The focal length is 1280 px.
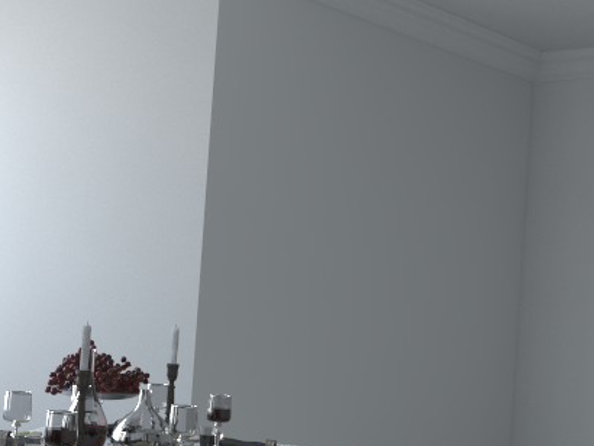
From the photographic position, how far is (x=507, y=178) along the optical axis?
30.2ft

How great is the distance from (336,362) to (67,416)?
4.48 metres

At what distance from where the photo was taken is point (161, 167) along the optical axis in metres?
6.69

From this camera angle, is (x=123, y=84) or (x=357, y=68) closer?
(x=123, y=84)

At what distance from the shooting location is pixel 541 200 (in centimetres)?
933

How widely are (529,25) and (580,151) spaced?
1131mm

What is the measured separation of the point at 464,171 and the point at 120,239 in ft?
9.74

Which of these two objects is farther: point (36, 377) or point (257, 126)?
point (257, 126)

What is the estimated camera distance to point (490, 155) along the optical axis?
9.00m

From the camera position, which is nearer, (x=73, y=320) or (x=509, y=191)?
(x=73, y=320)

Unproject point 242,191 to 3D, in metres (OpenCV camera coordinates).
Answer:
(-0.30, -0.17, 6.97)

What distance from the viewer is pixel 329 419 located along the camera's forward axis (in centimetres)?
759

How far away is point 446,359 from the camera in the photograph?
8.59m

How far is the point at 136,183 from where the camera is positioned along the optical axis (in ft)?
21.9

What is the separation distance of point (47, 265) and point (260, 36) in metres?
1.73

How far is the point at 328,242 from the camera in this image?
7.57 meters

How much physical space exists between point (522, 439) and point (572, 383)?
567 mm

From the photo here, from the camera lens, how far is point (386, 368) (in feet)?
26.4

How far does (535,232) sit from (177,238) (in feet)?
11.6

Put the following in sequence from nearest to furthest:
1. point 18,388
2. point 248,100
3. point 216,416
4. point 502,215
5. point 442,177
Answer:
1. point 216,416
2. point 18,388
3. point 248,100
4. point 442,177
5. point 502,215

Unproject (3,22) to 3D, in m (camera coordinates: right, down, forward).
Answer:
(-1.50, -1.02, 6.55)

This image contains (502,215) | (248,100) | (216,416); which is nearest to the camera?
(216,416)

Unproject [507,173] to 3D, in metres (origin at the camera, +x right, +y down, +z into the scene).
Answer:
(1.49, -0.35, 9.19)
